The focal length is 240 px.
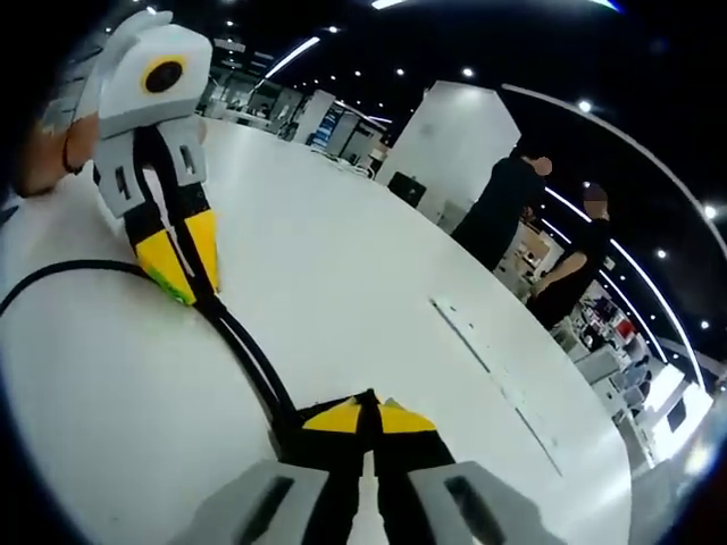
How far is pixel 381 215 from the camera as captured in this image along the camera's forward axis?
574mm

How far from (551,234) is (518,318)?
17.557ft

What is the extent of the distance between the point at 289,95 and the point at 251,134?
5581mm

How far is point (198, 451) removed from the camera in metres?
0.064

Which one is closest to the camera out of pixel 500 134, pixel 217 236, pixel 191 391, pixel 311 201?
pixel 191 391

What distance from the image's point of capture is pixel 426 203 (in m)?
2.382

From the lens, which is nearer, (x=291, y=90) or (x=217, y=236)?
(x=217, y=236)

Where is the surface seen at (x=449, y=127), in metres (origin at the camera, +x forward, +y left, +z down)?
(2.121, -0.925, -1.813)

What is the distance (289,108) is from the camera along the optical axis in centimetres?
437.1

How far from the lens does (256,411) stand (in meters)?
0.097

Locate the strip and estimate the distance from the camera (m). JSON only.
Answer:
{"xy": [494, 369], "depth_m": 0.243}

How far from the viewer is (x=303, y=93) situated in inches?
167.06

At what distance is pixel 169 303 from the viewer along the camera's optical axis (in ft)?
0.361

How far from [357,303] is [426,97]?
11.158 ft

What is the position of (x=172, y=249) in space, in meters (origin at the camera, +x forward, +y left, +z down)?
(0.099, 0.108, -0.022)

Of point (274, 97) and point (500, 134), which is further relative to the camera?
point (274, 97)

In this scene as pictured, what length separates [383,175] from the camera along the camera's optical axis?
281.6 cm

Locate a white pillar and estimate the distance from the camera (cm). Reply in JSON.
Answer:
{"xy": [453, 153], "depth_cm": 211.0}

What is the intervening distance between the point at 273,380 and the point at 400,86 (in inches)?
191.10

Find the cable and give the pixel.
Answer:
(244, 358)
